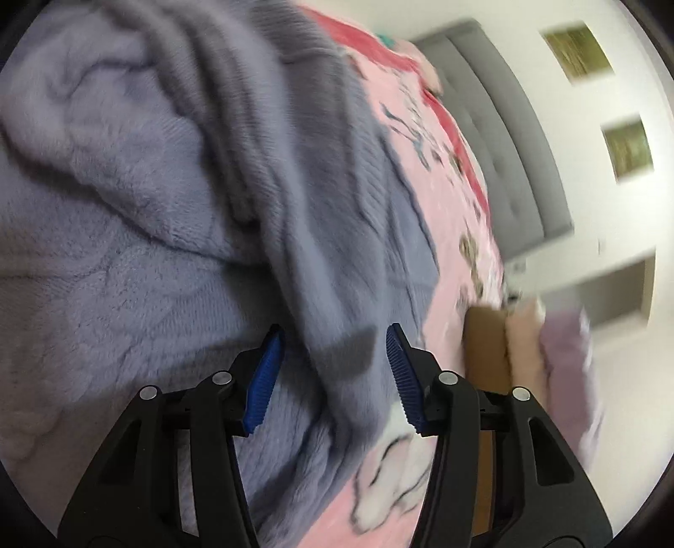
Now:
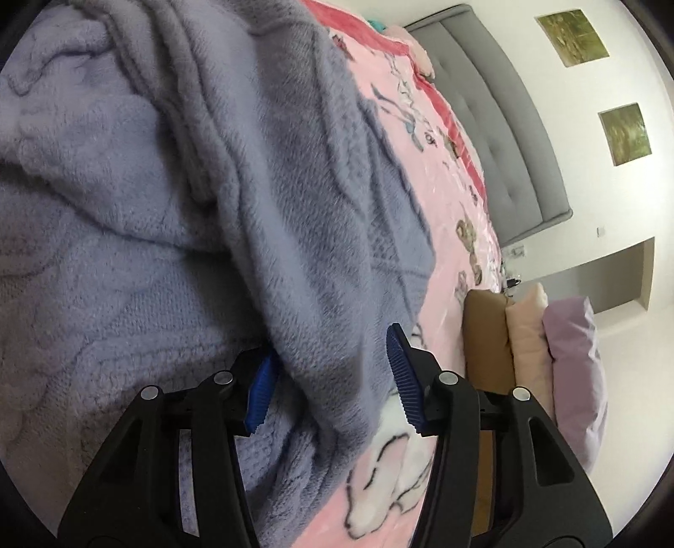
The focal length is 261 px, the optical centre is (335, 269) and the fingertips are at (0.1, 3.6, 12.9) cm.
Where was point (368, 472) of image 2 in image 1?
[373, 471]
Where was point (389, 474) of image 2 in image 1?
[392, 473]
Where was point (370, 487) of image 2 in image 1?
[375, 485]
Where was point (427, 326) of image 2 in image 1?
[431, 336]
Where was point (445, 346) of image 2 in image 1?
[447, 356]
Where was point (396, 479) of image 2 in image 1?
[398, 479]
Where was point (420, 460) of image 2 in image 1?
[421, 461]
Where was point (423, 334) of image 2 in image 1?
[426, 343]
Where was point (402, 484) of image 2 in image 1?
[403, 484]
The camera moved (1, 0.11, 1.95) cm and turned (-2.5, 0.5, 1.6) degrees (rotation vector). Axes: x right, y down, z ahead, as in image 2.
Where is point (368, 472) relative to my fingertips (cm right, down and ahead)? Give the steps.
Same point in image 1: (373, 471)
Lens distortion: noticeable, but triangulation still works here
With the camera's turn undone = (373, 471) rotated by (2.5, -0.5, -1.6) degrees = (375, 452)
Disparity in y = 452 - 472 = -20 px
Pixels from centre = 452 - 269 = 183 px
Depth = (focal length * move down - pixels from centre * move ahead) / disparity = (261 * 0.11 - 183 * 1.95) / (-20) = (28.71 - 356.85) / (-20) = -328.14 / (-20) = 16.4 cm
Right of the camera: about 2.7 cm
Down from the camera: about 16.7 cm
From the fingertips = (right, down, depth) - fingertips = (2.7, 16.7, 16.4) - (0.1, 3.6, 12.9) = (2.6, 13.1, 3.5) cm
Would closing now pinch that exact spot? no
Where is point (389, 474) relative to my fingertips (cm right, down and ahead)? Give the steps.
Same point in image 1: (392, 473)
Lens distortion: too large to triangulate
Estimated depth: about 17.3 cm
Right of the camera: about 4.8 cm
Down from the camera: about 18.0 cm
From the fingertips = (right, down, depth) - fingertips = (4.8, 18.0, 17.3) - (0.1, 3.6, 12.9) = (4.7, 14.4, 4.4) cm
Would closing now pinch that exact spot? no
